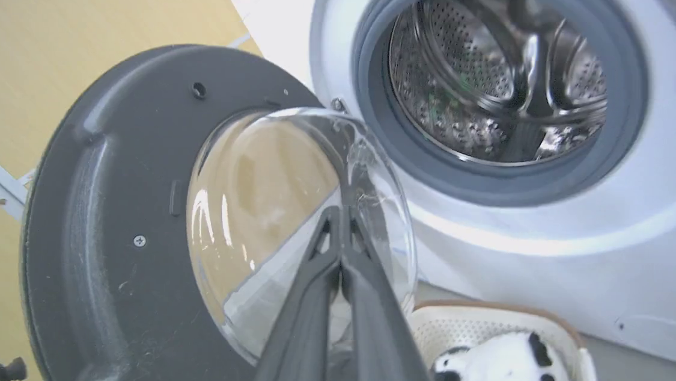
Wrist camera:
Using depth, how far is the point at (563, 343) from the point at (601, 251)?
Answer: 14.6 cm
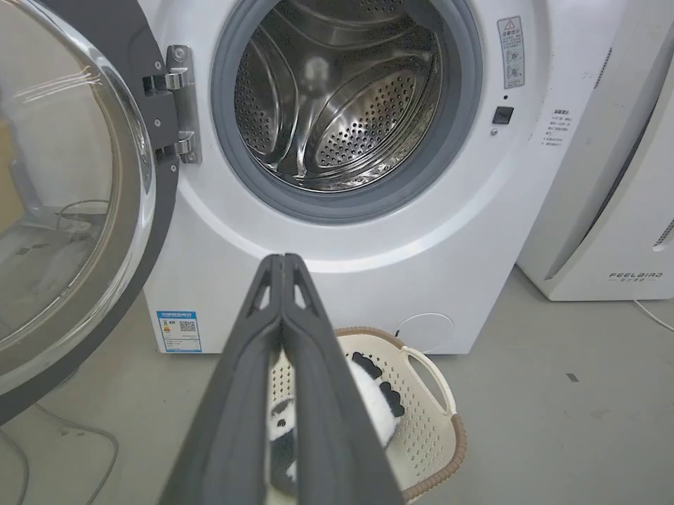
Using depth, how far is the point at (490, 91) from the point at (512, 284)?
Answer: 68.0 cm
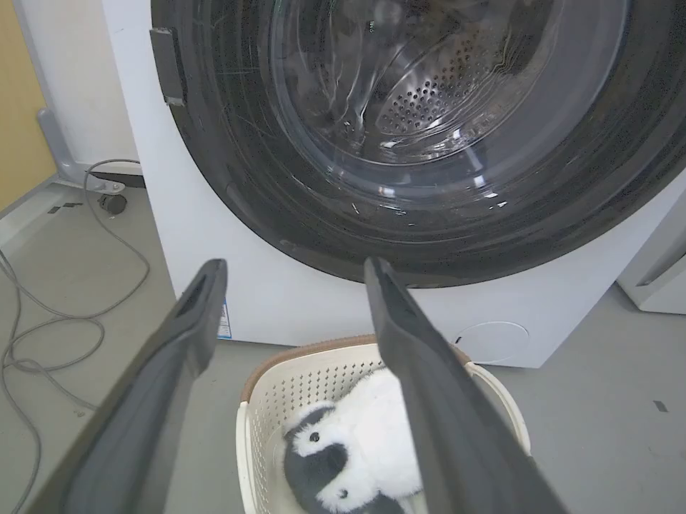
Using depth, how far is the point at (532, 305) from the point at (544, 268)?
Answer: 7.1 cm
